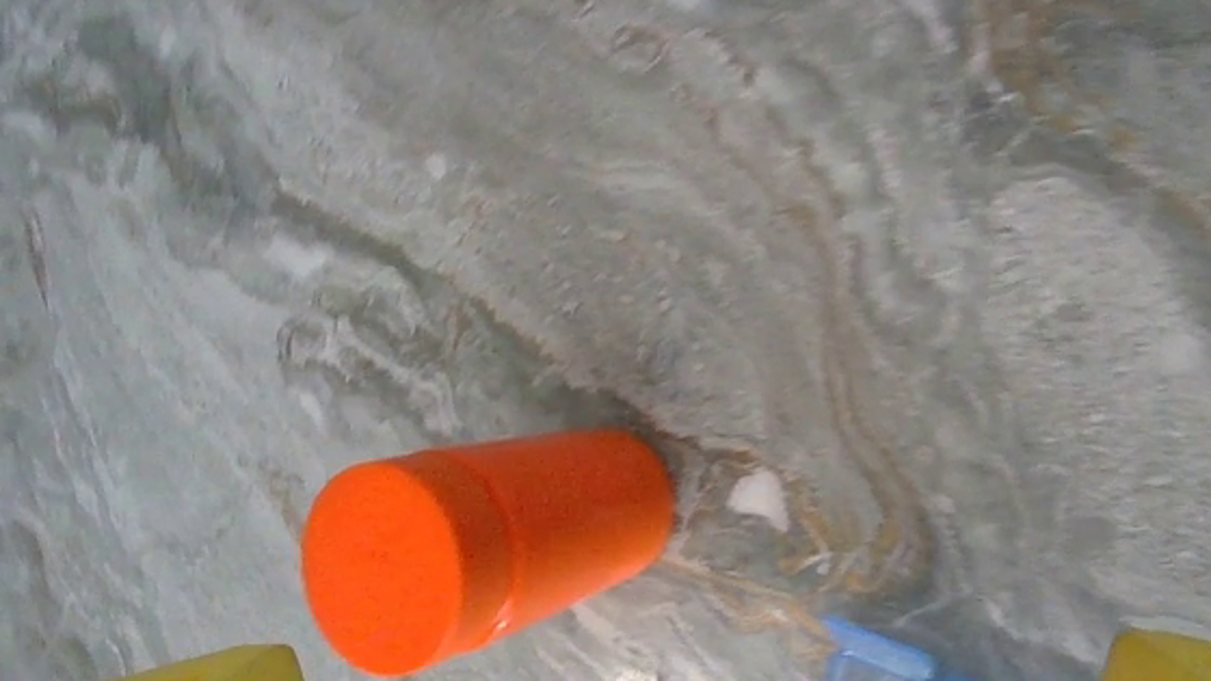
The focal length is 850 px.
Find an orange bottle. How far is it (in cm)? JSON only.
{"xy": [440, 552], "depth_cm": 18.8}
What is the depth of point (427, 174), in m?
0.33
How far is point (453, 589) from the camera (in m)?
0.19
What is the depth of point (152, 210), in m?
0.40
